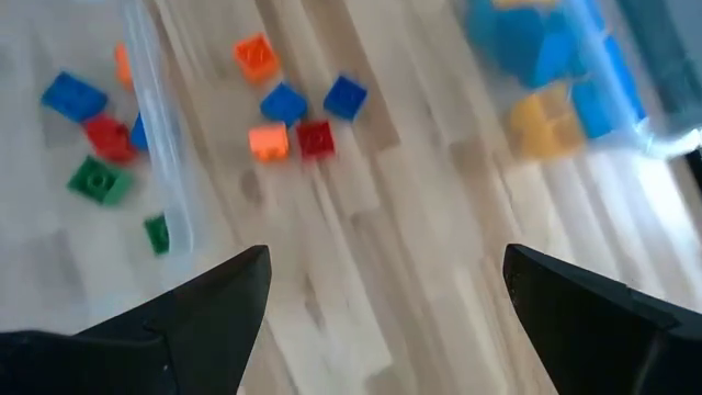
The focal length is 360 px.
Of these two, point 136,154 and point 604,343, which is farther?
point 136,154

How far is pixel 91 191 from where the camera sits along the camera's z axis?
0.956 ft

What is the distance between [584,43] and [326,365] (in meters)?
0.326

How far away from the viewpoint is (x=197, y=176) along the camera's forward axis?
0.323 metres

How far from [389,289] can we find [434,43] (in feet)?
0.852

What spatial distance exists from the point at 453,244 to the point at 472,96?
159 millimetres

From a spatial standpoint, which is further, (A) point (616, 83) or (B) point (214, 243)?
(B) point (214, 243)

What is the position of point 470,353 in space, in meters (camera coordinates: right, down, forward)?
(0.111, 0.152, 0.348)

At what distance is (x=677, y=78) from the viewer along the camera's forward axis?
39.0cm

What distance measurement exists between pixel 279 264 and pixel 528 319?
10.34 inches

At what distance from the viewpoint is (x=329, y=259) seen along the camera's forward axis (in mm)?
334

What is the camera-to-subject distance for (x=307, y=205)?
1.104 feet

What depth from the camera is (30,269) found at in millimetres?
292

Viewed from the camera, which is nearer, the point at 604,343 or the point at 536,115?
the point at 604,343

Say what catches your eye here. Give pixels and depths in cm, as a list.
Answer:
- table (383, 269): 34.2 cm

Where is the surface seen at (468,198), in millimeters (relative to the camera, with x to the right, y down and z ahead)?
(115, -1, 366)

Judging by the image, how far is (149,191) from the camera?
0.314 m

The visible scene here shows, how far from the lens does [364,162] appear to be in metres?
0.351
